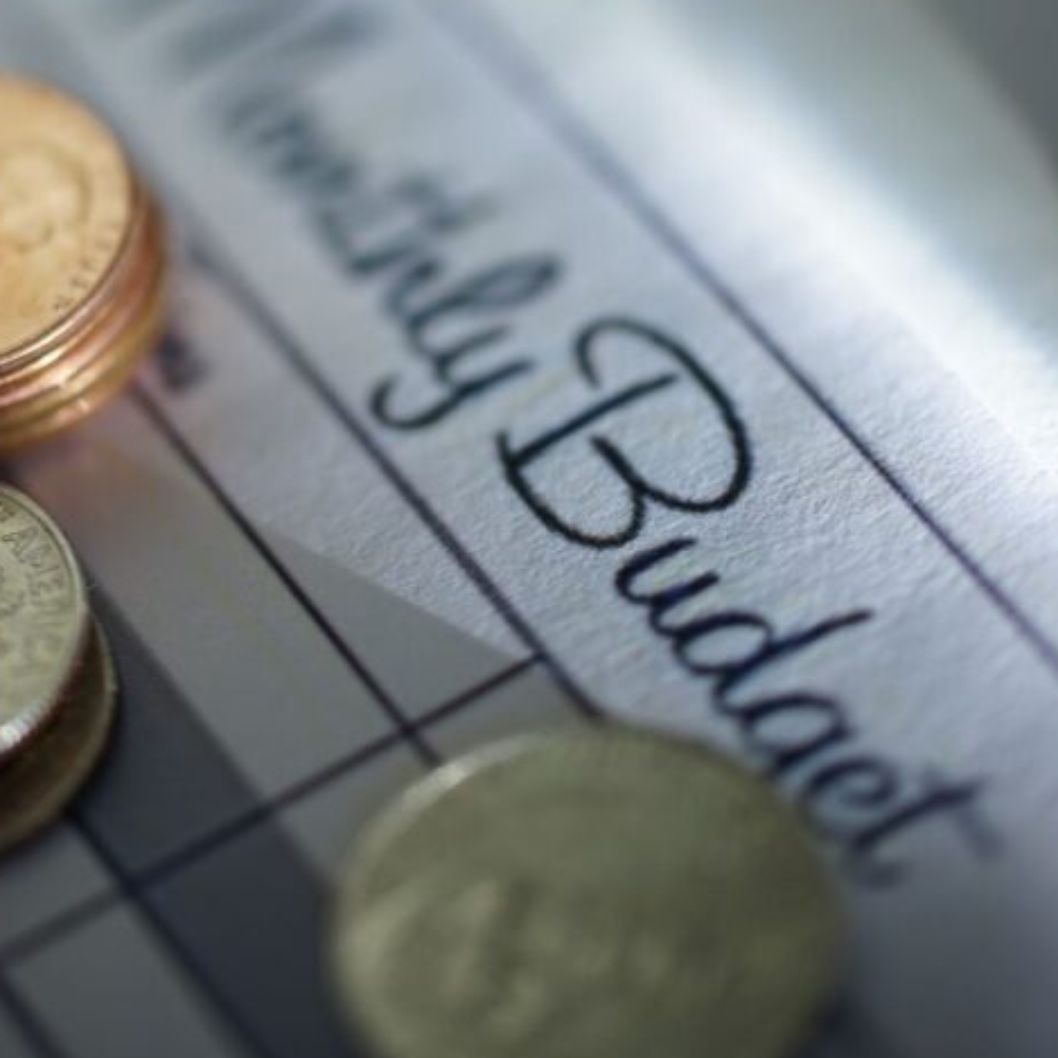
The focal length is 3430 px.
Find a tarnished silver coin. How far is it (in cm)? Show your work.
Pixel: (587, 937)
Endpoints: (332, 955), (840, 919)
Span in pixels = √((840 - 332)² + (955 - 919)²) = 509 px
Physical span ≈ 2.1 cm
Depth = focal length · physical span / span in pixels = 3430 · 2.1 / 509 = 14.2 cm
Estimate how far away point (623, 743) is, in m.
0.143
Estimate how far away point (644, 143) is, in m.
0.168
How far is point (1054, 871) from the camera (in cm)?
14.2
